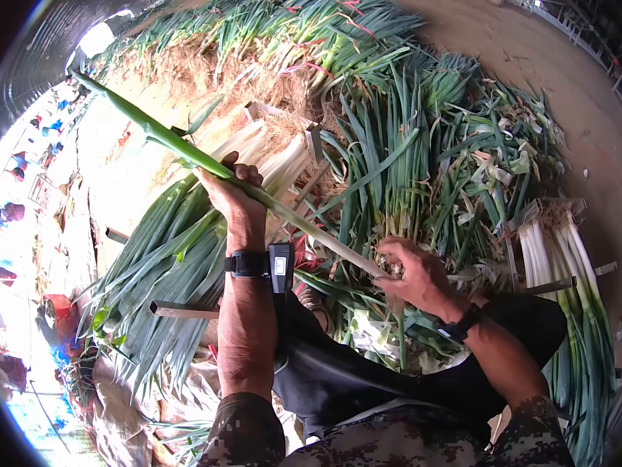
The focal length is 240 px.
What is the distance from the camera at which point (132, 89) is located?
1.795m

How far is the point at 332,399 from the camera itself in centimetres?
35.5

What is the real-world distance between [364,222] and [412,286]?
1.645 ft

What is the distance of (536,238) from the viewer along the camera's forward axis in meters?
0.461

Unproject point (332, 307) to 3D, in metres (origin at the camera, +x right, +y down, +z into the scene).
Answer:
(0.071, 0.247, 0.768)

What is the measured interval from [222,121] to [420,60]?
1.242 meters

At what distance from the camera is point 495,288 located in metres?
0.592

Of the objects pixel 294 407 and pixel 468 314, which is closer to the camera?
pixel 468 314

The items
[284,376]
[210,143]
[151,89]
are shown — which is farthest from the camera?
[151,89]

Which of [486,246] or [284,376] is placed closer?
[284,376]

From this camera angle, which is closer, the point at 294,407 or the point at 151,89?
the point at 294,407

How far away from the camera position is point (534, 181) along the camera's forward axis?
73.6 centimetres

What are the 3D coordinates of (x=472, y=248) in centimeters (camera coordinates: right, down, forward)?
(57.5, 5.5, 71.3)

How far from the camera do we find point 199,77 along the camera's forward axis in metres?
1.330

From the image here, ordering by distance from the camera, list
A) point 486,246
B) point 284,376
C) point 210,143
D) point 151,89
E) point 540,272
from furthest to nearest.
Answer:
point 151,89
point 210,143
point 486,246
point 540,272
point 284,376

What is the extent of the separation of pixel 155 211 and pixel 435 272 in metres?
0.715

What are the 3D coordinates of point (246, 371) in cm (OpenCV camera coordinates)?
(-8.8, 18.2, 27.1)

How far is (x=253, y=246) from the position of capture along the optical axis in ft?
1.078

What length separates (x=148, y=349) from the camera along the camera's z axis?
1.538 ft

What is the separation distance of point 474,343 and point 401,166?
69.6cm

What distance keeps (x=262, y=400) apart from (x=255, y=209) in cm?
26.5

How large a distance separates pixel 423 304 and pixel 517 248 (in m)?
0.682

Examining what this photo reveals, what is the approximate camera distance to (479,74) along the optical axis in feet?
3.165
